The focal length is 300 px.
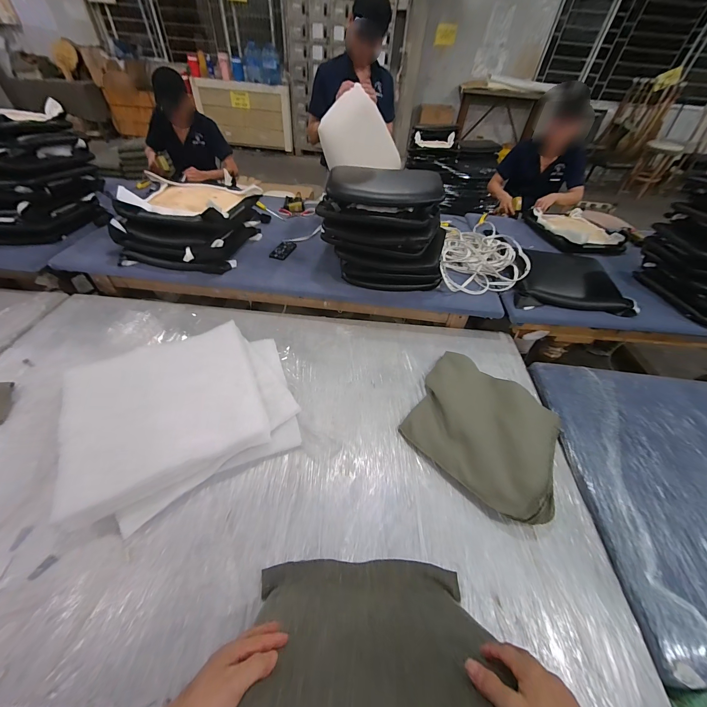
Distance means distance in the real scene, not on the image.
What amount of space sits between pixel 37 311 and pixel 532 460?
1.97 meters

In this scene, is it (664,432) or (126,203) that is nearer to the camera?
(664,432)

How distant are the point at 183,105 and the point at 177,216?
111.2 cm

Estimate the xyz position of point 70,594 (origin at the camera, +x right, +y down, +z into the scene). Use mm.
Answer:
(-632, 538, 671)

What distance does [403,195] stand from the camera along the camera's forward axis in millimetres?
1126

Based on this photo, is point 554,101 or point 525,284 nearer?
point 525,284

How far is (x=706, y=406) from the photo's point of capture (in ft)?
3.66

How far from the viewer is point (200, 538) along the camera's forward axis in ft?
2.48

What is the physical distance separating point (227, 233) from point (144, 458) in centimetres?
100.4

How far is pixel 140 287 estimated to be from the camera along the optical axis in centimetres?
141.7

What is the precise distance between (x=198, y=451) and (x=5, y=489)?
537 mm

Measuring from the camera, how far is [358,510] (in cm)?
83.1

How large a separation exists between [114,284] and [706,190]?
269.5 centimetres

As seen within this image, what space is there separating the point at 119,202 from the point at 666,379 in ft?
7.51

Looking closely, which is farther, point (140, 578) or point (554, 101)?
point (554, 101)

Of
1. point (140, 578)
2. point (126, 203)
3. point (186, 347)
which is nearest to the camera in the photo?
point (140, 578)

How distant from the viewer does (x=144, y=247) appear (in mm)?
1257

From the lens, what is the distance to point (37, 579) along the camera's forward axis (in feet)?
2.26

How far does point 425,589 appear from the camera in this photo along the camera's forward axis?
27.22 inches

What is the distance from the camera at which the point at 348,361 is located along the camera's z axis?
120.7 centimetres

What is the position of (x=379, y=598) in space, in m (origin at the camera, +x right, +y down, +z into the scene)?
(0.054, 0.512, 0.628)

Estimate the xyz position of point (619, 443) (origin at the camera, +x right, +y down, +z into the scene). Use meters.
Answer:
(0.879, 0.297, 0.993)

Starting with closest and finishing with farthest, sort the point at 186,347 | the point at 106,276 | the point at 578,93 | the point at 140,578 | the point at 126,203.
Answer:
the point at 140,578
the point at 186,347
the point at 126,203
the point at 106,276
the point at 578,93
